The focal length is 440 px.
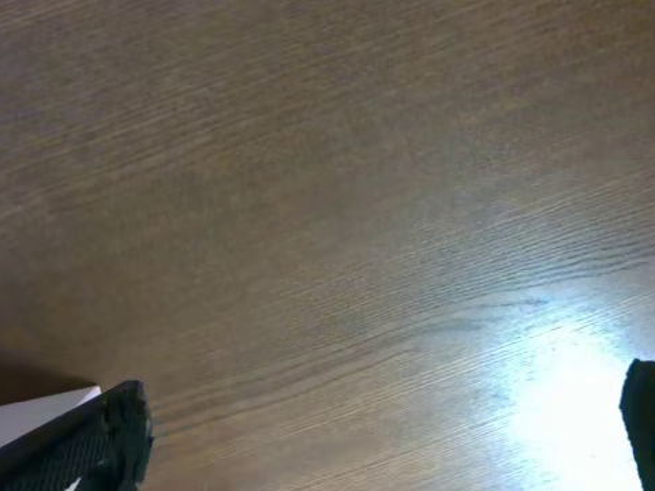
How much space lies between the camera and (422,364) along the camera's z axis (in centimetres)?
30.7

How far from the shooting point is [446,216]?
0.943 feet

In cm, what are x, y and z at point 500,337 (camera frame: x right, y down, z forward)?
(12.2, 6.5, 30.3)

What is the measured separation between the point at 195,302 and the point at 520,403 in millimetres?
241

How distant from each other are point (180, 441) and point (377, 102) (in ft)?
0.871

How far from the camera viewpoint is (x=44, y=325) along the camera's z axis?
300 mm

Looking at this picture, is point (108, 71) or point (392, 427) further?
point (392, 427)

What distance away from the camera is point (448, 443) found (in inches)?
12.55

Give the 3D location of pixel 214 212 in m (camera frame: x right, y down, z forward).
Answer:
(-0.070, -0.021, 0.287)

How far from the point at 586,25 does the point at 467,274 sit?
0.577 ft

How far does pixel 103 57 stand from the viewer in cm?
27.0

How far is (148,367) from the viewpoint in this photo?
0.306 m

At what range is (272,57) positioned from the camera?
0.883 feet

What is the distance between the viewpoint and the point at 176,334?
0.302m

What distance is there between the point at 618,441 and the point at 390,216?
250 mm

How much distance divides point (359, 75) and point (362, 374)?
0.198 meters

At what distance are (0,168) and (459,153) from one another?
11.10 inches

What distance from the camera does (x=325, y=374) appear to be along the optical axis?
30.8 centimetres

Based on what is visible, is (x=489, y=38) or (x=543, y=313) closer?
(x=489, y=38)

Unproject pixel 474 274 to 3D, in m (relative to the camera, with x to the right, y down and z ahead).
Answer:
(0.100, 0.020, 0.295)
